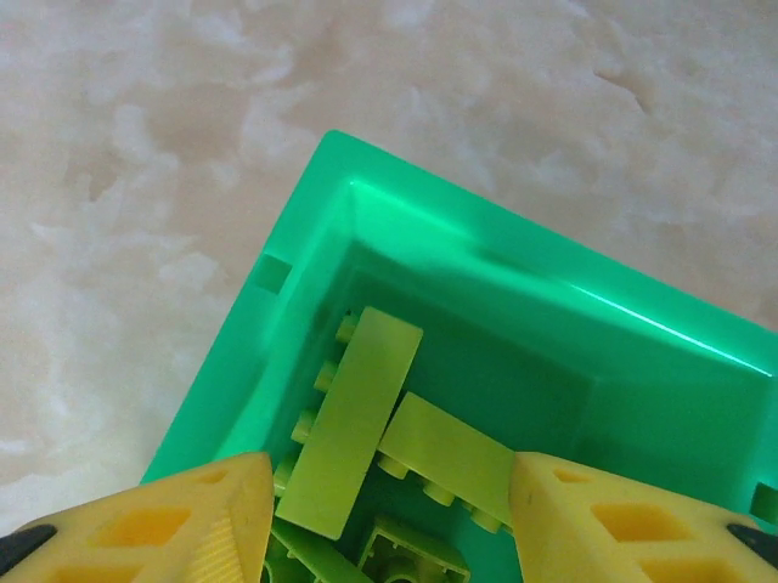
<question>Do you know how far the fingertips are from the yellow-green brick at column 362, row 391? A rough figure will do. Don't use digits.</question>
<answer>Forty-eight millimetres</answer>
